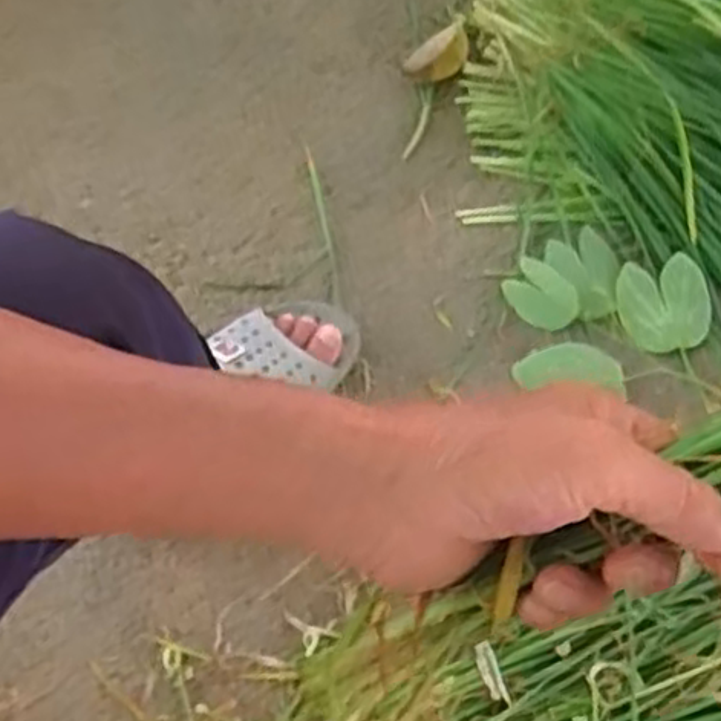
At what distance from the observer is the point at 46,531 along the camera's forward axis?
0.346m

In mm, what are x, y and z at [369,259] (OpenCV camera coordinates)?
(10, -94, 957)

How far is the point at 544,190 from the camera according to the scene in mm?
979

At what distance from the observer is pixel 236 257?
0.954 meters

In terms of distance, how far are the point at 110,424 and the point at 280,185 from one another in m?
0.680

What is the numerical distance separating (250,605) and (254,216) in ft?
1.213

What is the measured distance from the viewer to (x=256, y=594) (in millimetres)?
822

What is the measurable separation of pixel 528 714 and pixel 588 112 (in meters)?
0.553

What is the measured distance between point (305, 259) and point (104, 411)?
627mm

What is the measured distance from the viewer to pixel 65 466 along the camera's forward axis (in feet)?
1.067

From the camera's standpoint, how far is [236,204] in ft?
3.199

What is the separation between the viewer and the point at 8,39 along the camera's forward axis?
3.377 feet

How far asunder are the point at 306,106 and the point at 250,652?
1.727ft

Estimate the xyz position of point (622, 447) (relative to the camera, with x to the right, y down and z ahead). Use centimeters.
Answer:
(8.1, 2.7, 30.8)

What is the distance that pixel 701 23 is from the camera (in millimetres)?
980

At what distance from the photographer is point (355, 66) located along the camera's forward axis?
3.473 ft

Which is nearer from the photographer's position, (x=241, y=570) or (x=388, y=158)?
(x=241, y=570)

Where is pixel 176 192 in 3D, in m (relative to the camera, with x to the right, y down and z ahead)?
(-0.173, -0.159, 0.976)

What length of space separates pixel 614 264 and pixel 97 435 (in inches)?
27.49
